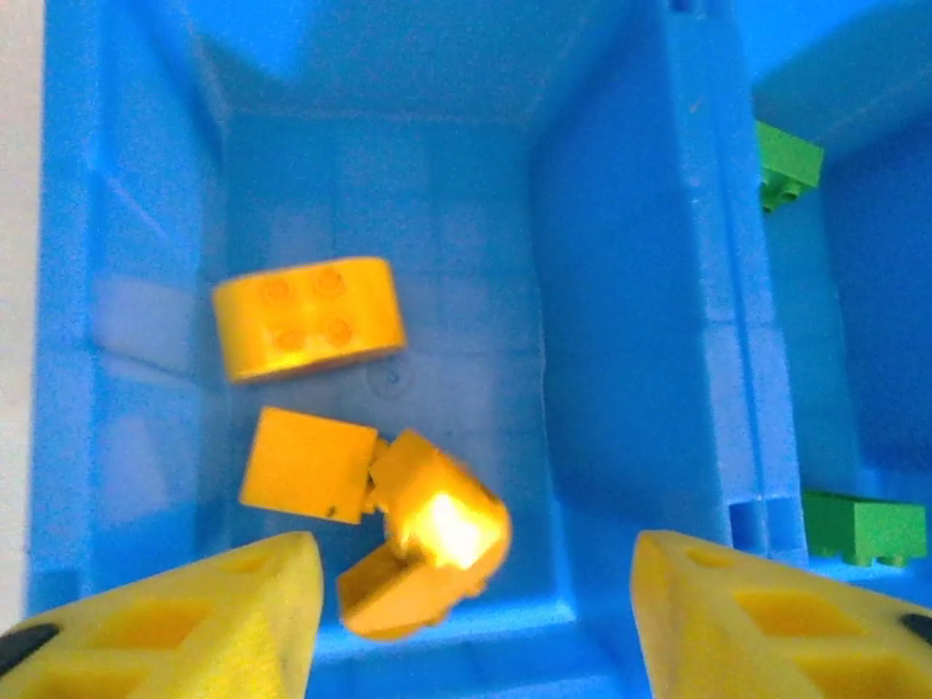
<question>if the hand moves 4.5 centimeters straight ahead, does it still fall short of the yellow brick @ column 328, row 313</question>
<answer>yes</answer>
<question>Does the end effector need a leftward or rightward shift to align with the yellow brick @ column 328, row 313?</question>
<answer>Confirmed: left.</answer>
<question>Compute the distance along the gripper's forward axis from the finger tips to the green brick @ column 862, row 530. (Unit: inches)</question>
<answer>Close to 3.6 inches.</answer>
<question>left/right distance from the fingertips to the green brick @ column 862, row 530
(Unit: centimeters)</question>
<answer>14.4 centimeters right.</answer>
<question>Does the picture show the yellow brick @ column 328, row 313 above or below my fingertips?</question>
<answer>In the picture, the yellow brick @ column 328, row 313 is above the fingertips.</answer>
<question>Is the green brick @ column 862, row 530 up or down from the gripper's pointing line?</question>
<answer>Shift down.</answer>
